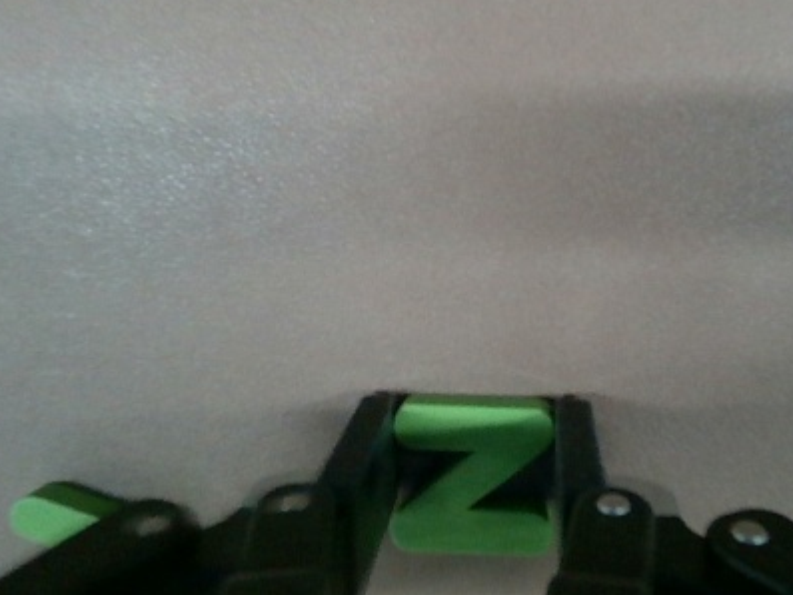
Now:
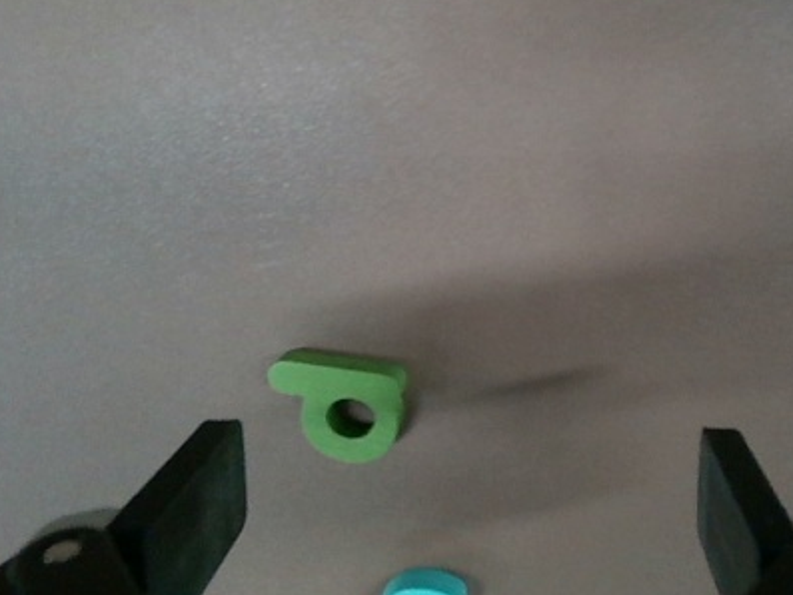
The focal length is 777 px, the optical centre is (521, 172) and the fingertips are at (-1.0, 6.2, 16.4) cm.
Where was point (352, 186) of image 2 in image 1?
[177, 302]
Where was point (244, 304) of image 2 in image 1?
[14, 412]
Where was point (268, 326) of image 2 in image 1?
[38, 444]
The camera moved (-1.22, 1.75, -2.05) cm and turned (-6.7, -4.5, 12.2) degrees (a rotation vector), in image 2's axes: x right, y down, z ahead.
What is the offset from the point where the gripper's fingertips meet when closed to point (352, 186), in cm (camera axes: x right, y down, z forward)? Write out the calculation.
Same point in image 1: (177, 302)
Lens distortion: small
Corrected for the turn = (177, 302) rotated by (6.7, 4.5, -12.2) degrees = (276, 268)
Parallax in y = 268 − 186 = 82 px
Pixels from centre = 268 − 172 = 96 px
Depth = (focal length × move down − pixels from centre × move ahead) ÷ parallax = (777 × 1.75 − 96 × (-2.05)) ÷ 82 = (1359.75 − (-196.8)) ÷ 82 = 1556.55 ÷ 82 = 19.0 cm
Right of the camera = (x − centre x) × depth ÷ focal length = (352 − 521) × 19.0 ÷ 777 = -4.1 cm
Down from the camera = (y − centre y) × depth ÷ focal length = (186 − 172) × 19.0 ÷ 777 = 0.3 cm
From the fingertips = (right, down, depth) − fingertips = (-4.1, 0.3, 19.0) − (-1.0, 6.2, 16.4) = (-3.1, -5.9, 2.6) cm
Between the fingers? no
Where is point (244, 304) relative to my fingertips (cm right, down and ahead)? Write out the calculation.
Same point in image 1: (14, 412)
Lens distortion: small
Corrected for the turn = (14, 412) rotated by (6.7, 4.5, -12.2) degrees = (159, 395)
Parallax in y = 395 − 304 = 91 px
Pixels from centre = 395 − 172 = 223 px
Depth = (focal length × move down − pixels from centre × move ahead) ÷ parallax = (777 × 1.75 − 223 × (-2.05)) ÷ 91 = (1359.75 − (-457.15)) ÷ 91 = 1816.9 ÷ 91 = 20.0 cm
Right of the camera = (x − centre x) × depth ÷ focal length = (244 − 521) × 20.0 ÷ 777 = -7.1 cm
Down from the camera = (y − centre y) × depth ÷ focal length = (304 − 172) × 20.0 ÷ 777 = 3.4 cm
From the fingertips = (right, down, depth) − fingertips = (-7.1, 3.4, 20.0) − (-1.0, 6.2, 16.4) = (-6.1, -2.8, 3.6) cm
Between the fingers? no
